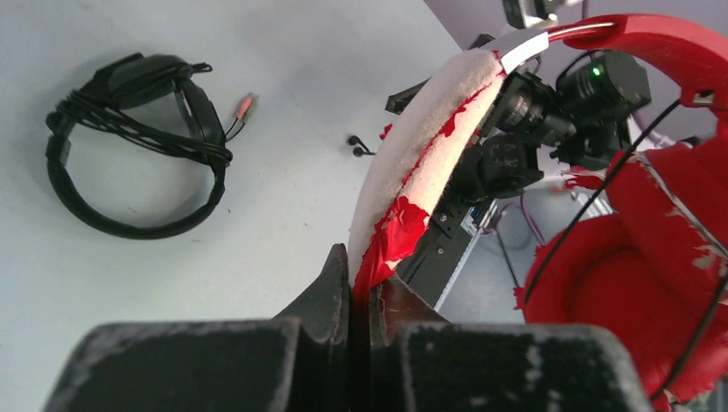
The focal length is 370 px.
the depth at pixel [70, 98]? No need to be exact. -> That's 35 cm.
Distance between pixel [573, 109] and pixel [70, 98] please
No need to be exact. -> Straight line: 49 cm.
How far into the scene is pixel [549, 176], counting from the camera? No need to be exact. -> I'd estimate 54 cm.
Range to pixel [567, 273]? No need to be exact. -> The depth is 18 cm.
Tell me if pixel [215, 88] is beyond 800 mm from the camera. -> nope
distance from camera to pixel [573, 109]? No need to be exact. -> Approximately 37 cm.
